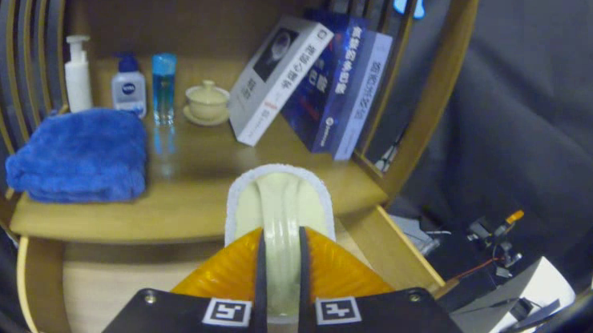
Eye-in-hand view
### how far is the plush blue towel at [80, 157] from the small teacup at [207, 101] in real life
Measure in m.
about 0.235 m

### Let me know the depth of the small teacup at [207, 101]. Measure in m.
about 0.416 m

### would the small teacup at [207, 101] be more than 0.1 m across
no

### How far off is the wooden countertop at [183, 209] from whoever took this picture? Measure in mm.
about 275 mm

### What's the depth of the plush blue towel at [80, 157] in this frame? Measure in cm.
about 22.4 cm

